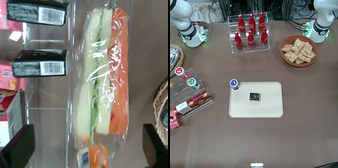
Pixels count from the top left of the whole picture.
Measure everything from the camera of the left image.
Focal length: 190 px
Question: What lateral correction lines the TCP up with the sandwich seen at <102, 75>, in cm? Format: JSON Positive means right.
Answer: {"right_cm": 1.0}

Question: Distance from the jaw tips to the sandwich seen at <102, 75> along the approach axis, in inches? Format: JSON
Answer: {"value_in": 1.7}

